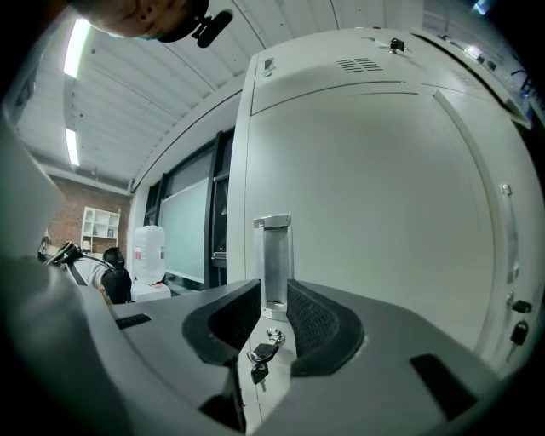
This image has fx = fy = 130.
* **the surface at x=266, y=229 compared to the surface at x=176, y=161, nearer:** the surface at x=266, y=229
* **the surface at x=243, y=261 camera depth:** 13.8 cm
* **direct distance the surface at x=196, y=193–the surface at x=295, y=261:** 170.5 cm
* **depth at the surface at x=196, y=193:** 146.5 cm
* **spatial distance the surface at x=390, y=183 to the surface at x=176, y=161:** 259.1 cm
* **camera range to the surface at x=312, y=203:** 11.6 cm
* **depth reading for the surface at x=295, y=261:** 12.5 cm
